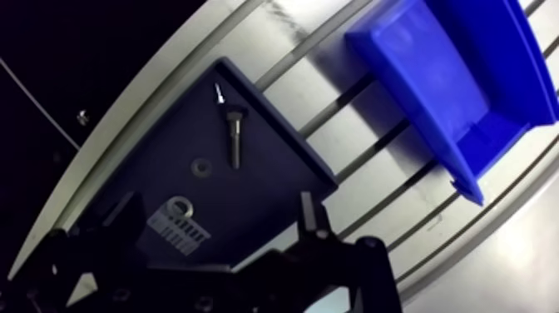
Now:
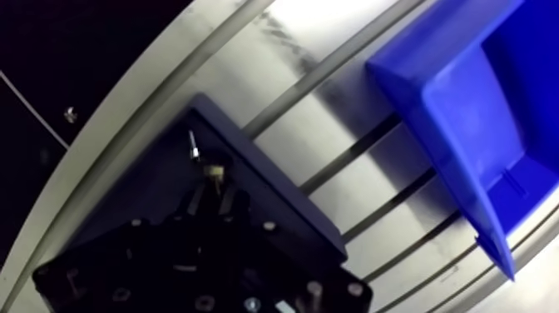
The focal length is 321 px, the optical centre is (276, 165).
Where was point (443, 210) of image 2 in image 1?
[421, 157]
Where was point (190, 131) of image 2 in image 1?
[216, 84]
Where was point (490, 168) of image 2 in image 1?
[458, 121]
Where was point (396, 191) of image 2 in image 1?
[377, 138]
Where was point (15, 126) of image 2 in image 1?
[28, 129]
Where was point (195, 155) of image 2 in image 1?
[221, 101]
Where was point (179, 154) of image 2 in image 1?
[205, 104]
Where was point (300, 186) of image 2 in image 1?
[299, 131]
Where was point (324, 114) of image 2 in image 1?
[314, 73]
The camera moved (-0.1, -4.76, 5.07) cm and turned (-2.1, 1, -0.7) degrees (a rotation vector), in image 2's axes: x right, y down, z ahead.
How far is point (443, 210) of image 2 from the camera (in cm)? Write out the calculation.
Same point in image 1: (421, 157)
Lens distortion: too large to triangulate
Depth by eye ≈ 21.0 cm
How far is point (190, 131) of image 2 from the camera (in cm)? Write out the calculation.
Same point in image 1: (216, 84)
Lens distortion: small
With the camera's turn undone = (216, 84) rotated by (2.1, -1, 0.7) degrees = (211, 70)
Shift in y = 70 - 131 = -61 px
Pixels from centre = 70 - 165 = -95 px
Depth = (focal length * move down - pixels from centre * move ahead) / shift = (321 * (-4.76) - (-95) * 5.07) / (-61) = (-1527.96 - (-481.65)) / (-61) = -1046.31 / (-61) = 17.2 cm
